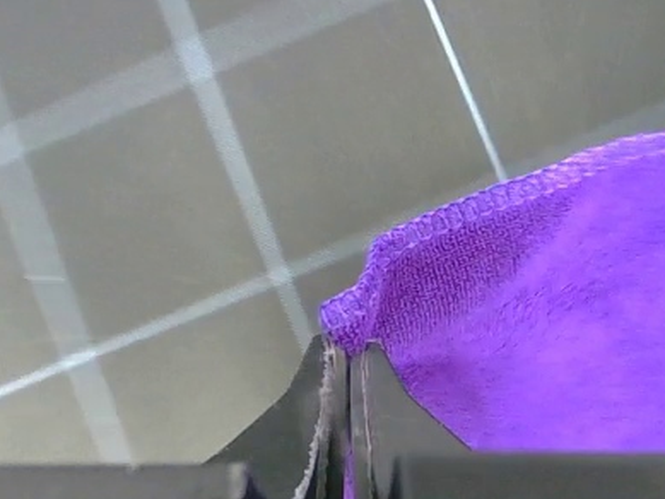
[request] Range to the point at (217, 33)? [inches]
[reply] ~12.2 inches
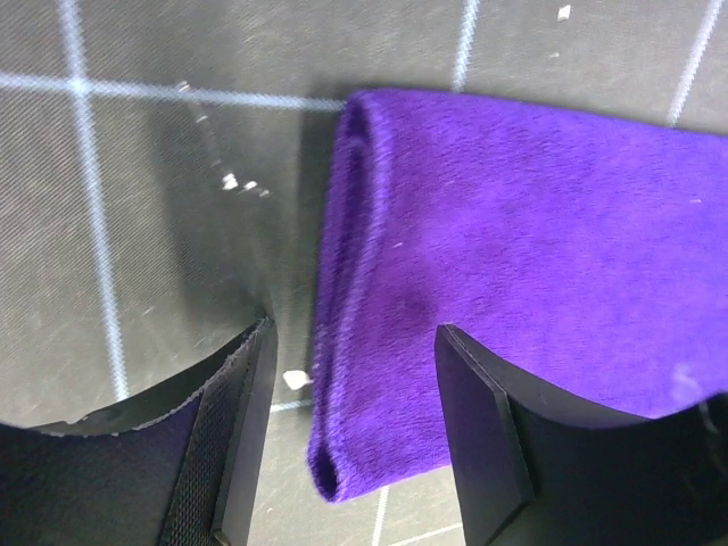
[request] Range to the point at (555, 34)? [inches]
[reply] ~5.7 inches
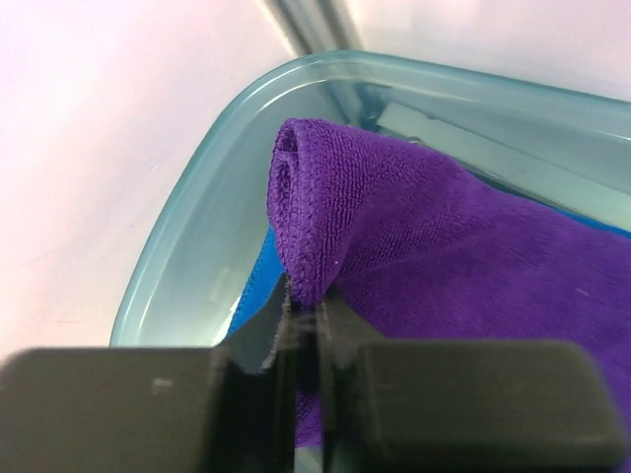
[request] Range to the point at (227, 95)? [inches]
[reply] ~8.9 inches
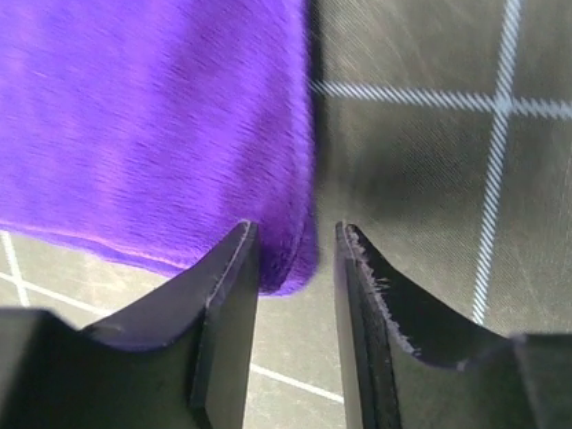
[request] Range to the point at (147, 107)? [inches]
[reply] ~6.6 inches
